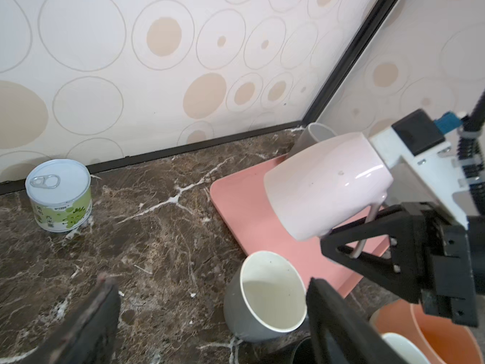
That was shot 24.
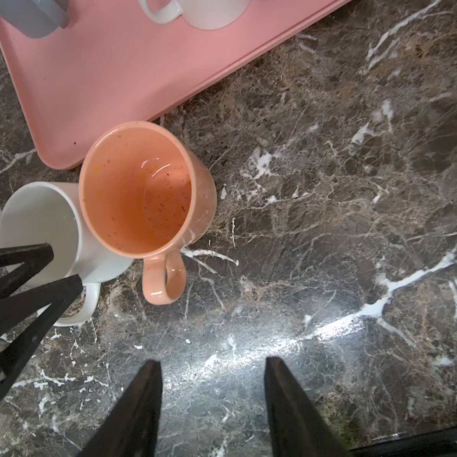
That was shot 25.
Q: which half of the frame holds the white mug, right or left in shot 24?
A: Right
